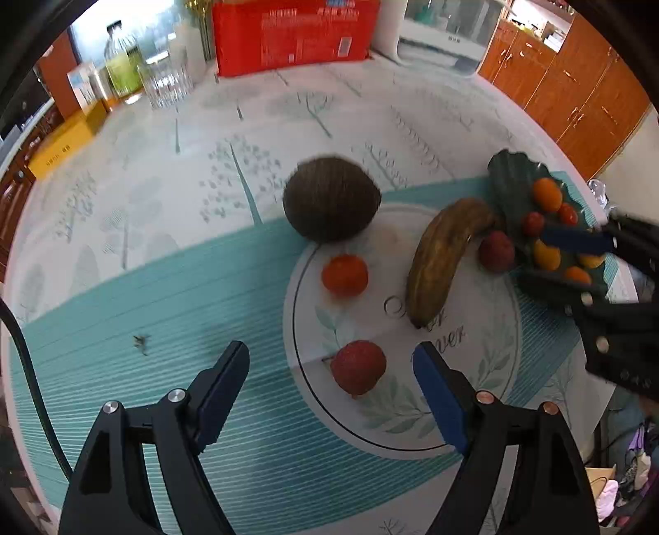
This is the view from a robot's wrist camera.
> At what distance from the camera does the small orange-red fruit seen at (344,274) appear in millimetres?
The camera is 157mm from the small orange-red fruit seen at (344,274).
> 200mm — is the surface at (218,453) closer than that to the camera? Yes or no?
yes
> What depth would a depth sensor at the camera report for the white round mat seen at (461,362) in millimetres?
163mm from the camera.
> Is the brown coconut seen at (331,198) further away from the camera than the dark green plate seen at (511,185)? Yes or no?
no
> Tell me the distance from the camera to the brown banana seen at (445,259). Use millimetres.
I'd estimate 159mm.
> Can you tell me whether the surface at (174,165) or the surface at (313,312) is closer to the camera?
The surface at (313,312) is in front.
